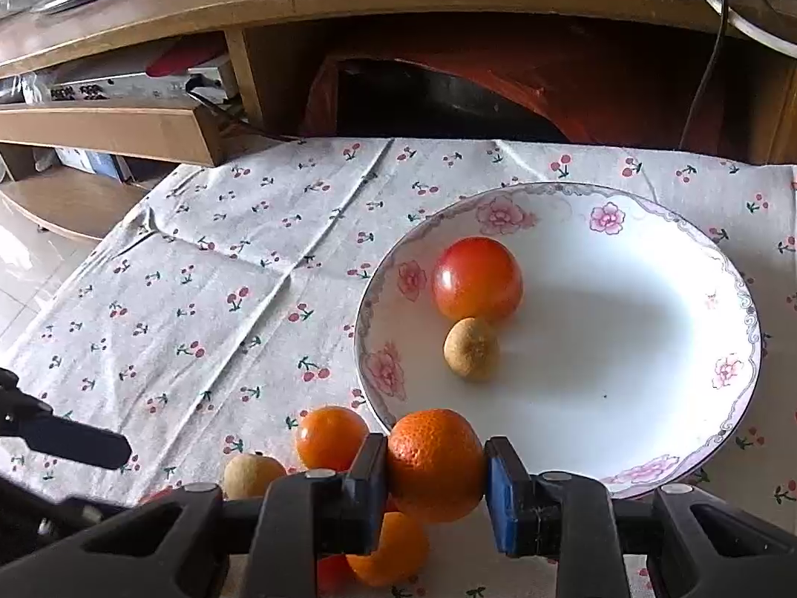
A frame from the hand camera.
**Question:** Would turning the camera right reduce the error in centring the white flowered plate near (674, 413)?
**Answer:** Yes

**Question:** If the cherry-print cloth near (222, 316) were pushed directly away from the centre of the photo, which way would it move in the image, right or left?
**Answer:** Left

